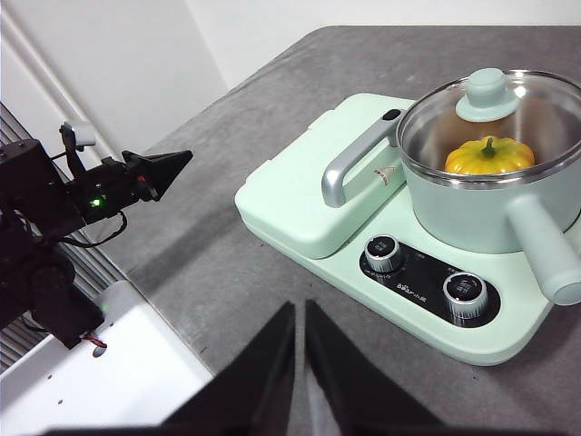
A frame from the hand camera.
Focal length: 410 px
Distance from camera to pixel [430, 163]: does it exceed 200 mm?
yes
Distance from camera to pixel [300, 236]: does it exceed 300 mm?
yes
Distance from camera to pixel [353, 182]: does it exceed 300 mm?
yes
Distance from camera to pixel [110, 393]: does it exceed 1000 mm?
no
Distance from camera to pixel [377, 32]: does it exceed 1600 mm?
no
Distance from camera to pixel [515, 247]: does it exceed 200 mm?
yes
